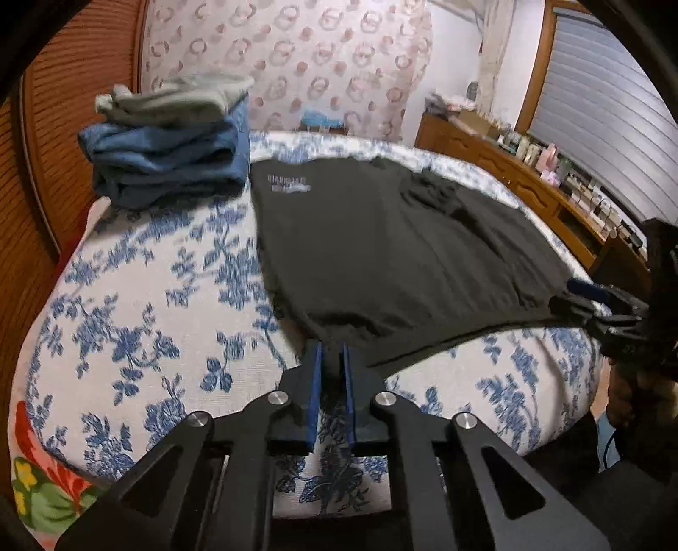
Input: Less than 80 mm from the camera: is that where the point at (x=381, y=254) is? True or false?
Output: False.
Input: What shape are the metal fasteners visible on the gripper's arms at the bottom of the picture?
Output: The fasteners are round.
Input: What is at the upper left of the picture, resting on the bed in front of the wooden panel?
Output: It is a stack of folded clothes.
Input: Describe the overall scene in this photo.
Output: A black gripper reaches over a bed covered with a white sheet that has a blue floral print, where a dark garment is spread out near a pile of folded clothes. Behind the bed are a patterned curtain and a wooden piece of furniture with many small items on top, beside a window with closed blinds.
